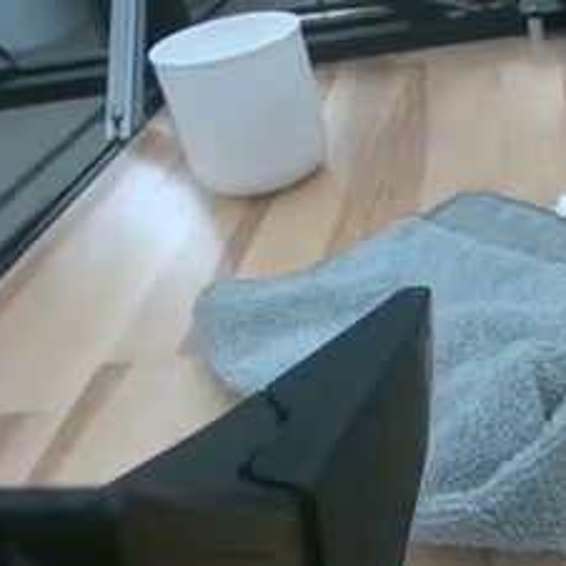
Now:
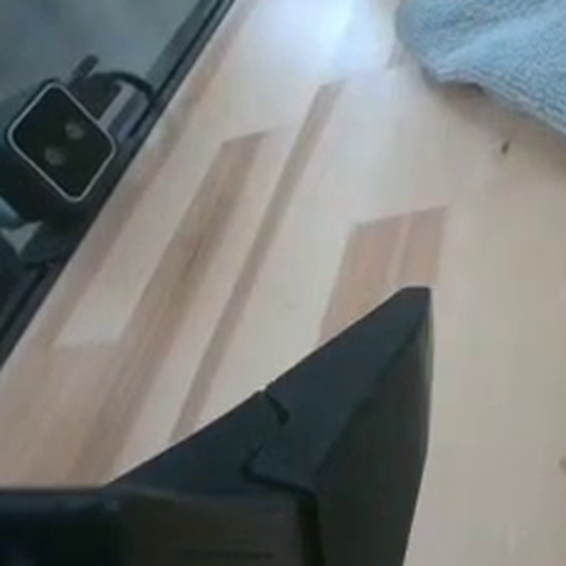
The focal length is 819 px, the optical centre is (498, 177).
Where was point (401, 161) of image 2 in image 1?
hidden
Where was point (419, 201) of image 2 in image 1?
hidden
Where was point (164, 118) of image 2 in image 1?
out of view
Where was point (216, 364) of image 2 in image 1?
out of view
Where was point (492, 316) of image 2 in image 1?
out of view
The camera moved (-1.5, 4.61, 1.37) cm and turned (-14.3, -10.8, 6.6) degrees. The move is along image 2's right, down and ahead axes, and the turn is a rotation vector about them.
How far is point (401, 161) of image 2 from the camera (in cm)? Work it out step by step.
Match in image 1: hidden, so can't triangulate
Depth by eye ~ 31.4 cm
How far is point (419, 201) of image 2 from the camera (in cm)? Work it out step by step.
Match in image 1: hidden, so can't triangulate
Depth by eye ~ 29.1 cm
